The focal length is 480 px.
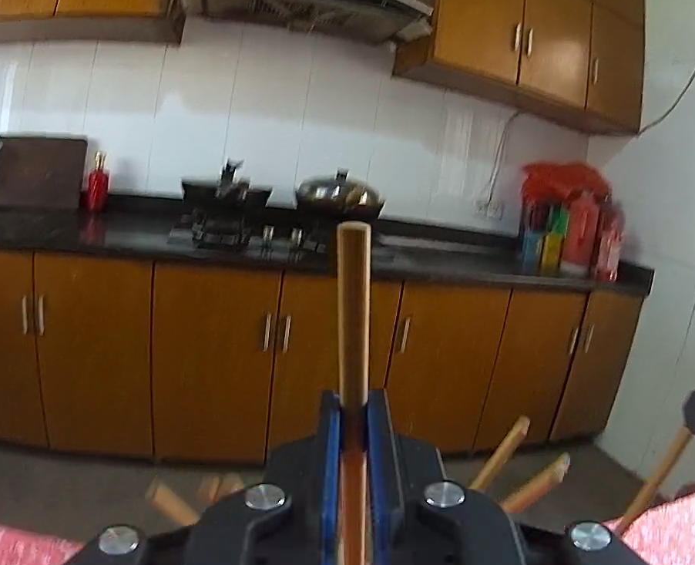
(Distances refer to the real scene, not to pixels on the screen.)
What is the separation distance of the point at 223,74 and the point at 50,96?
70.9cm

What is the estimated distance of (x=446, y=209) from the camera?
201.2cm

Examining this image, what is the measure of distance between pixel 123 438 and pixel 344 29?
164.9 cm

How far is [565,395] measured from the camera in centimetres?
173.7

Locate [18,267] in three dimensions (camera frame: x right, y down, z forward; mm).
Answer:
(-941, -47, 1118)

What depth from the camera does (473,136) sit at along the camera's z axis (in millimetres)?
1965

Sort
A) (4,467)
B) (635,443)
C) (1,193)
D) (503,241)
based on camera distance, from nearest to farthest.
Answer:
1. (4,467)
2. (1,193)
3. (635,443)
4. (503,241)

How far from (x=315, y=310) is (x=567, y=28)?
1499 mm

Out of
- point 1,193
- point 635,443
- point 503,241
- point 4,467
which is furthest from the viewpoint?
point 503,241

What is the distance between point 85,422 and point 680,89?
2.591 m

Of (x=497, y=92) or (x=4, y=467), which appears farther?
(x=497, y=92)

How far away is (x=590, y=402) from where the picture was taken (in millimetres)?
1794

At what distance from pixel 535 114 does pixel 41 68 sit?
84.17 inches

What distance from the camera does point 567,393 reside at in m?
1.737

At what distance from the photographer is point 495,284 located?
151.9 cm

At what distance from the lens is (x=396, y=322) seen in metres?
1.460

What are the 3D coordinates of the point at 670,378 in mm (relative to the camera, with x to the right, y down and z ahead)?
(1300, 383, 1558)

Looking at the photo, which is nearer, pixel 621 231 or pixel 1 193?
pixel 1 193

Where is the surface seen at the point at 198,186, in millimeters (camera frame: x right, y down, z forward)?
(-464, -298, 1405)

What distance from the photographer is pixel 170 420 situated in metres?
1.357

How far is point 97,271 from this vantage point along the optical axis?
1190 millimetres

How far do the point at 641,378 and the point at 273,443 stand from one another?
4.984ft

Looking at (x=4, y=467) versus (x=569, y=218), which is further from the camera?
(x=569, y=218)
